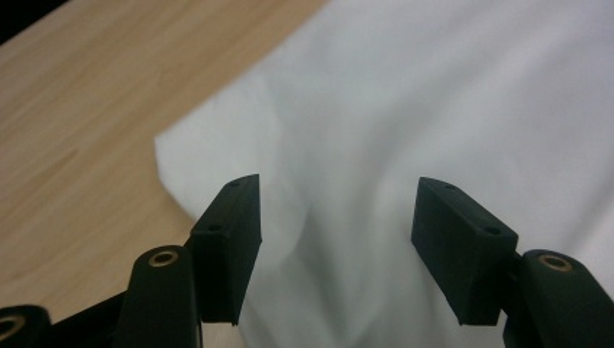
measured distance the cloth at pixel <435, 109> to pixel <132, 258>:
0.157 m
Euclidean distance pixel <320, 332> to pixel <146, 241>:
0.092 m
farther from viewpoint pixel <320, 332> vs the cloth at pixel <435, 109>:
the cloth at pixel <435, 109>
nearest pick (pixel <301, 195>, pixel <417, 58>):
pixel <301, 195>
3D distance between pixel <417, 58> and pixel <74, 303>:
0.203 m
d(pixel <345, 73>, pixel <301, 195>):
0.074 m
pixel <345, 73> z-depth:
0.170 m
